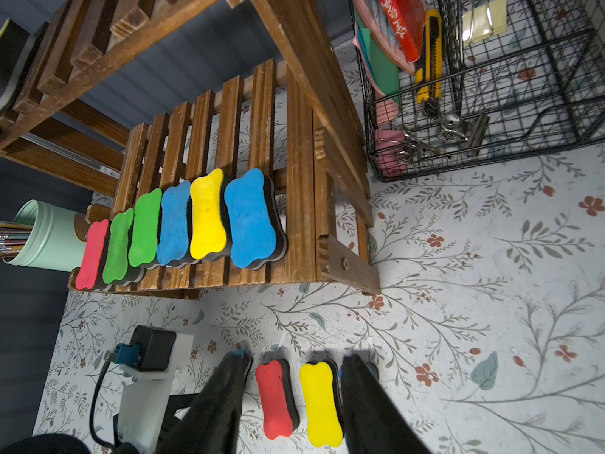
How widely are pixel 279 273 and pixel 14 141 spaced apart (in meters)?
0.265

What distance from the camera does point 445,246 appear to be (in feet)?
0.937

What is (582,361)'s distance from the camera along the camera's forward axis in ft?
0.727

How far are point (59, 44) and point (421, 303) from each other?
1.229 ft

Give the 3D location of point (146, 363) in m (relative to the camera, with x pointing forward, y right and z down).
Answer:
(0.228, -0.142, 0.115)

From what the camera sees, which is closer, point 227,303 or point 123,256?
point 123,256

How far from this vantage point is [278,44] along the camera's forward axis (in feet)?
0.462

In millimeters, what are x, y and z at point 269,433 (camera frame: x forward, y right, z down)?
(288, -38, 215)

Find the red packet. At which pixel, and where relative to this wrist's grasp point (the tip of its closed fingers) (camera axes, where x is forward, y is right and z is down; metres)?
[400, 24], offset (0.192, 0.113, -0.263)

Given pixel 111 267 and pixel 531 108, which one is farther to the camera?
pixel 531 108

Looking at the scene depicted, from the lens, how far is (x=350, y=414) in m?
0.086

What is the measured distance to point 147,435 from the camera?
227 millimetres

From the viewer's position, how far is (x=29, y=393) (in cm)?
52.8

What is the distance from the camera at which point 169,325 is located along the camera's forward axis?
424mm

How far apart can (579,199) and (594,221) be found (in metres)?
0.022

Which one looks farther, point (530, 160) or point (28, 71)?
point (530, 160)

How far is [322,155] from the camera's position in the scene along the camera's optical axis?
0.180 metres

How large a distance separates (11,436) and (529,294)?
2.958 feet
